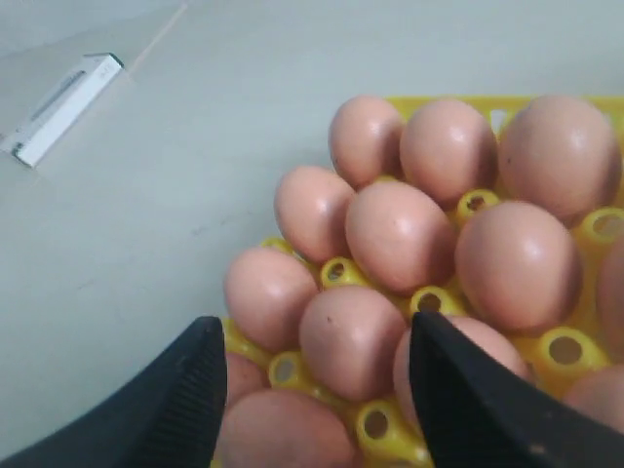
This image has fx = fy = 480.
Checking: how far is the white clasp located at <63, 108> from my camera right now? 68.3cm.
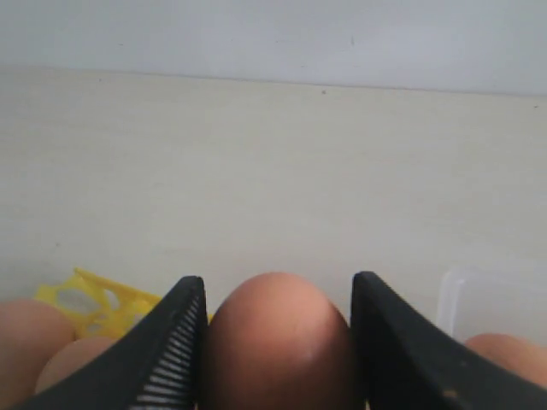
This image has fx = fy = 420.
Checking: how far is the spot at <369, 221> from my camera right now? 27.4cm.
